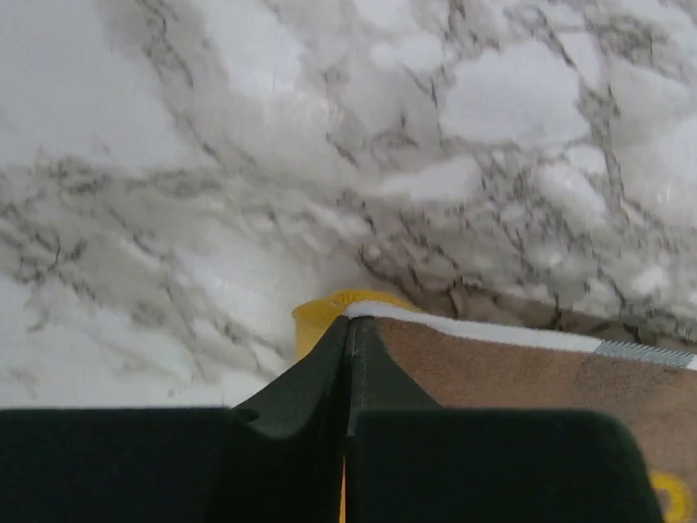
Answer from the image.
How much distance separates the camera from the surface at (x=594, y=252)?

Around 194mm.

What's the spatial distance between the surface at (x=465, y=283) and the surface at (x=145, y=157)?

Around 142mm.

I want to know how far the surface at (x=145, y=157) is from the camera.

Around 196mm.

distance from camera to the surface at (x=473, y=363)?

Around 188mm.

please estimate depth for the surface at (x=497, y=120)

Around 183mm.

